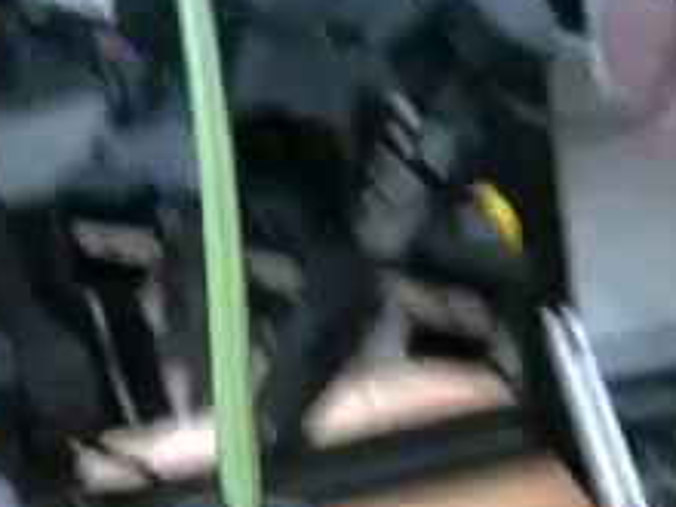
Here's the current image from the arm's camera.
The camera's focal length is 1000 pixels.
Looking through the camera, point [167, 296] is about 16 in away.
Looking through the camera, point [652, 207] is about 139 in away.
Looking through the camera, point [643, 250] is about 125 in away.
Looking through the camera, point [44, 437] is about 25 in away.
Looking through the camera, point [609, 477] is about 25 in away.
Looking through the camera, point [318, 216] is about 16 in away.
